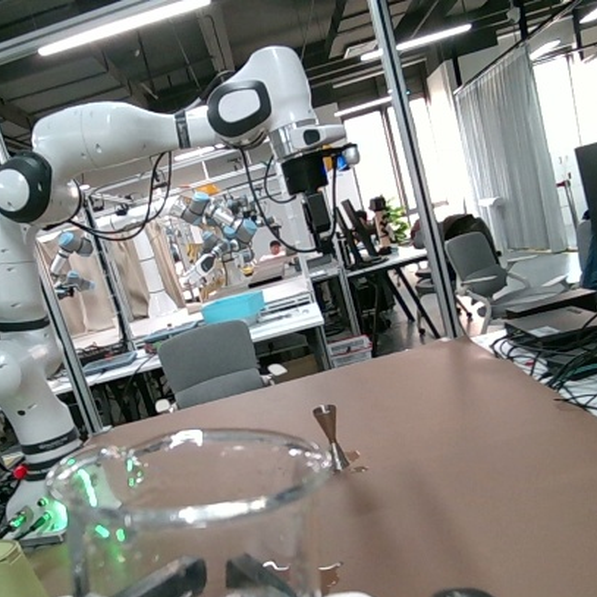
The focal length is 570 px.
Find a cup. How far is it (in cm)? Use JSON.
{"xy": [191, 534], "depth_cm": 9.3}
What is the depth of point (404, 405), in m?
1.300
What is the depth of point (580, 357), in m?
1.198
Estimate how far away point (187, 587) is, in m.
0.096
